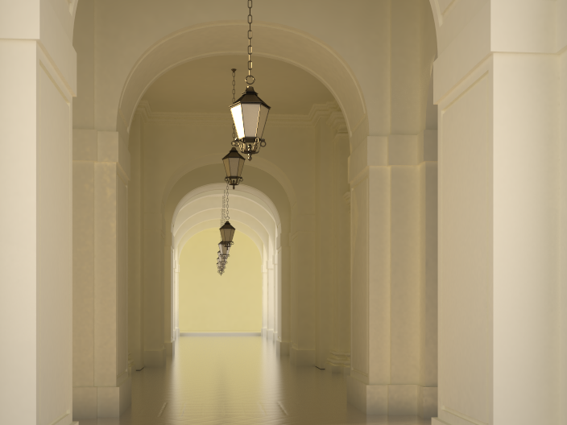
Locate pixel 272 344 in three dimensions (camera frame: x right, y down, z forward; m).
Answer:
(-0.46, 5.63, 29.80)

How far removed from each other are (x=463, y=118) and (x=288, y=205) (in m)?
16.9

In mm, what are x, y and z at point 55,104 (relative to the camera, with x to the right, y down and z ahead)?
(-1965, -921, 6193)

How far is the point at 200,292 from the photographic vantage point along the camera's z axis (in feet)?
146

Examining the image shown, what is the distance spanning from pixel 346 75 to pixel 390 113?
93cm

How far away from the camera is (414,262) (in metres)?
10.2

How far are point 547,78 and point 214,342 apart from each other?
2663 cm

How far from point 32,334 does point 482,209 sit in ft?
12.4

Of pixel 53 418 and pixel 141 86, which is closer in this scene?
pixel 53 418

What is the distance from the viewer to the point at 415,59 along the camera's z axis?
416 inches

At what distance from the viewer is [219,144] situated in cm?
1886

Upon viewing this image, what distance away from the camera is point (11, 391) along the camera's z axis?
17.1 ft

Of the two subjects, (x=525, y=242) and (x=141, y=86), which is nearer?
(x=525, y=242)

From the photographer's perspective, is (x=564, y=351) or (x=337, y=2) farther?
(x=337, y=2)

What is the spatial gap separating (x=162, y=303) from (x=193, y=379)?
14.4 ft

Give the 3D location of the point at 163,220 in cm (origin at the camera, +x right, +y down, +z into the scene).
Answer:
(-321, 23, 1884)

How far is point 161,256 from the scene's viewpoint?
18608 mm

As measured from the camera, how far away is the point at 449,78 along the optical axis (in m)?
6.90

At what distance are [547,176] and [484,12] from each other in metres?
1.44

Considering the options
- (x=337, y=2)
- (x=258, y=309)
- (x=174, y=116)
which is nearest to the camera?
(x=337, y=2)

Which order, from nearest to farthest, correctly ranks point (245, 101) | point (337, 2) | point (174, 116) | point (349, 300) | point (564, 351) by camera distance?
point (564, 351)
point (245, 101)
point (337, 2)
point (349, 300)
point (174, 116)

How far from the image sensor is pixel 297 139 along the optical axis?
1909 cm

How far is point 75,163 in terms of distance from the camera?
986 centimetres
